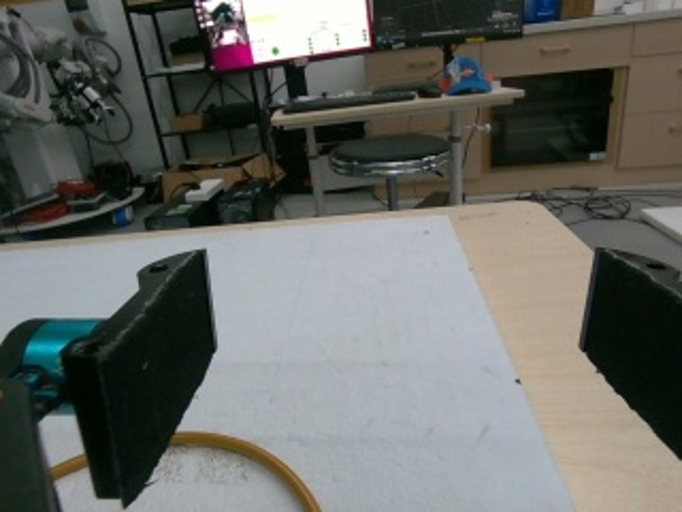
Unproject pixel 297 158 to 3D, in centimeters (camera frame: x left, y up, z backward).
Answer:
(27.5, 61.7, -295.1)

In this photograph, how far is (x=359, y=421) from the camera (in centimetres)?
21.1

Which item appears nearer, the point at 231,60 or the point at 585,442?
the point at 585,442

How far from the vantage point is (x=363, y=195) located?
2899mm

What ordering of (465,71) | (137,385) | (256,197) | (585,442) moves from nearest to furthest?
1. (137,385)
2. (585,442)
3. (465,71)
4. (256,197)

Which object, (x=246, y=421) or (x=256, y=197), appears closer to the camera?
(x=246, y=421)

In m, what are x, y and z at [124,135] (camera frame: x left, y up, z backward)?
(1.543, 0.861, -3.321)

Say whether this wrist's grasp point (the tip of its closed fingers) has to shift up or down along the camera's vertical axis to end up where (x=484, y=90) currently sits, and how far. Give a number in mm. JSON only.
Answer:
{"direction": "up", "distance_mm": 552}

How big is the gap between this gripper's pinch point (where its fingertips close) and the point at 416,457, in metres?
0.11

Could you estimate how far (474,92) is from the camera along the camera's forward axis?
1.51 meters

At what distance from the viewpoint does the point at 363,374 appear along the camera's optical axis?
0.24 m

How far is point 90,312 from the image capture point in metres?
0.34

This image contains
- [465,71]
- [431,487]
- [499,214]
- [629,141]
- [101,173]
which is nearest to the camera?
[431,487]

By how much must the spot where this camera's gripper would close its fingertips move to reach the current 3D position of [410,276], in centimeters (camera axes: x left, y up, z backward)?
(-4.0, -0.8, -22.6)

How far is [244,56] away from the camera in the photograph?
5.590ft

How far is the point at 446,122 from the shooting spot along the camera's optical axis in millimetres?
2414

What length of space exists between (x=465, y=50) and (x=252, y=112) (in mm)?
1463

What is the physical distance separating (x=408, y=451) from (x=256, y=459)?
0.208 feet

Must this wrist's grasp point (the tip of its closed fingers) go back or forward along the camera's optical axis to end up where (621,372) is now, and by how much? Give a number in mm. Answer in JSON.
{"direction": "back", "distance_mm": 21}

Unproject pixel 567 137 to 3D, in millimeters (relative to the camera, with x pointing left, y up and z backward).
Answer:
(-1252, 653, -2519)

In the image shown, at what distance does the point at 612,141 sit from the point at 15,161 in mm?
3384

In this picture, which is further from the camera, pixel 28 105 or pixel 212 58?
pixel 28 105

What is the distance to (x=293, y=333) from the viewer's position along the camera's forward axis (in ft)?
0.94

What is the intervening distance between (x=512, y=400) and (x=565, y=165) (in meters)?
2.66

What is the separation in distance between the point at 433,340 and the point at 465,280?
75 millimetres

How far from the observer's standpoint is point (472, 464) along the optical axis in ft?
0.60

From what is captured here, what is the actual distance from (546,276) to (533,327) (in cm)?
7.7
